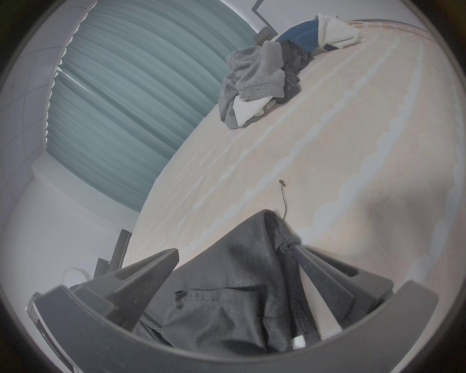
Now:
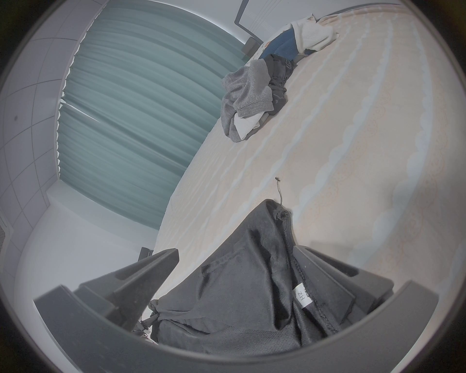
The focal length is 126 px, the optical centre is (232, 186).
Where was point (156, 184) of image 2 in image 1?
[142, 166]
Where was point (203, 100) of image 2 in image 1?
[204, 83]
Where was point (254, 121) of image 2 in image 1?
[258, 106]
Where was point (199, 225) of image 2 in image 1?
[177, 220]
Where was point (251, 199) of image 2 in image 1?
[243, 203]
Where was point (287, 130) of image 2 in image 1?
[299, 122]
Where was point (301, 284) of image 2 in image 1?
[298, 334]
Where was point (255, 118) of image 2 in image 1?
[259, 103]
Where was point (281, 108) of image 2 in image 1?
[293, 98]
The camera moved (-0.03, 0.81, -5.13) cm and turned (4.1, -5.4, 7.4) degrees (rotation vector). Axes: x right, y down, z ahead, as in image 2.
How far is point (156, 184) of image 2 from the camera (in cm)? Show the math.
Same point in image 1: (142, 166)
Lens distortion: too large to triangulate
Depth by eye ≈ 176.3 cm
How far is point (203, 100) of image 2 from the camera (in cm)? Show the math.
Same point in image 1: (204, 83)
Lens distortion: too large to triangulate
Depth by eye ≈ 124.5 cm
